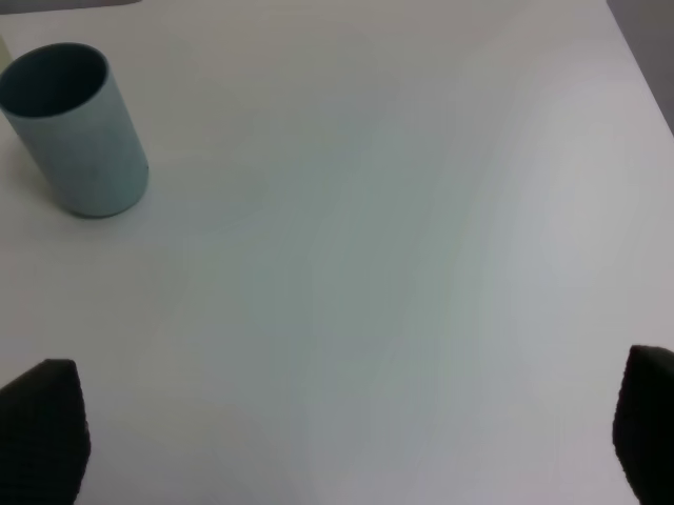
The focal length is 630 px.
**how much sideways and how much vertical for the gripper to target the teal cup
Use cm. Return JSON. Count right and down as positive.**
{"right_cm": -18.5, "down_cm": -0.6}

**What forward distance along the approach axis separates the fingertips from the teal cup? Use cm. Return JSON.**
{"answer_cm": 33.6}

